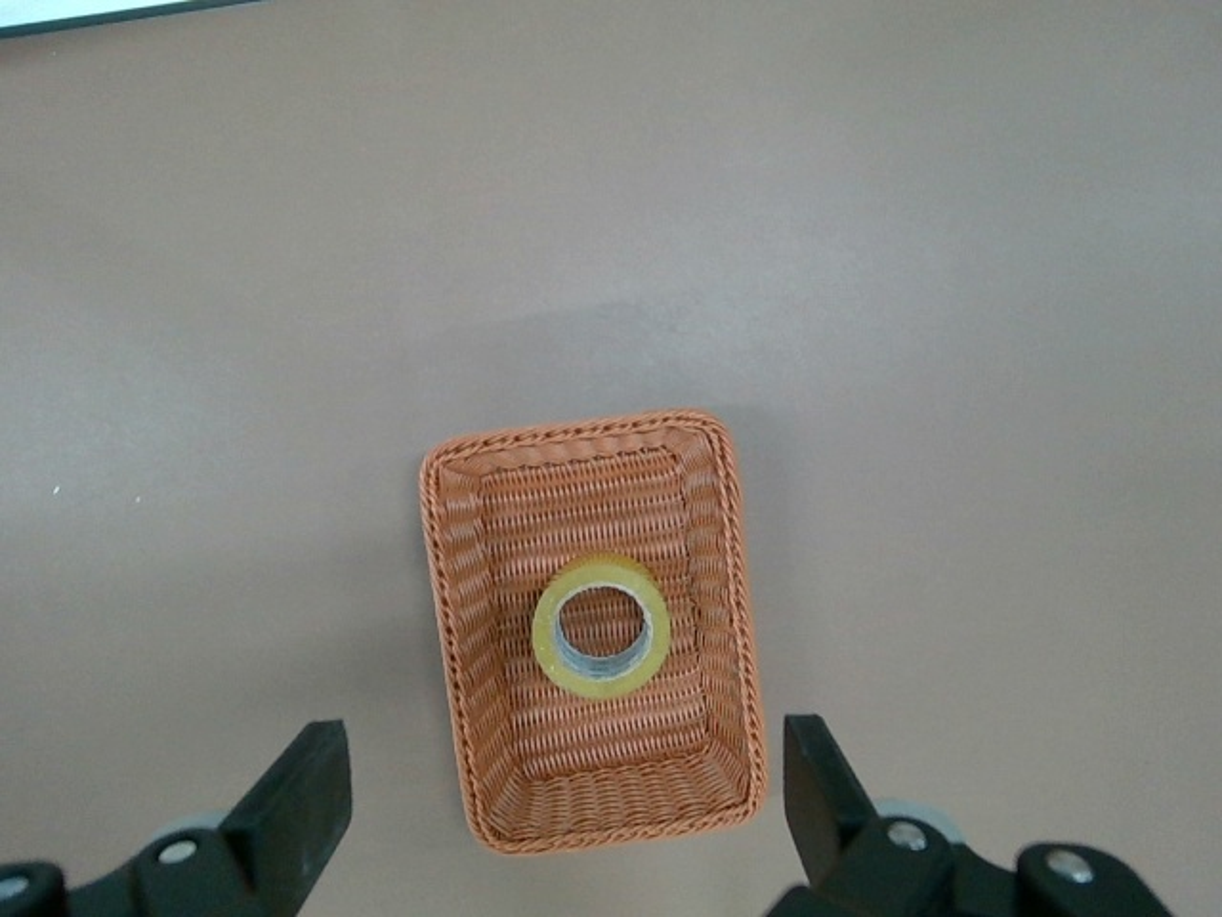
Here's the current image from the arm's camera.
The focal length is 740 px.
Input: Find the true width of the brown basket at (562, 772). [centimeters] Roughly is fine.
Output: 24 cm.
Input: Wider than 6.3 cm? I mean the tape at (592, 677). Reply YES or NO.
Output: YES.
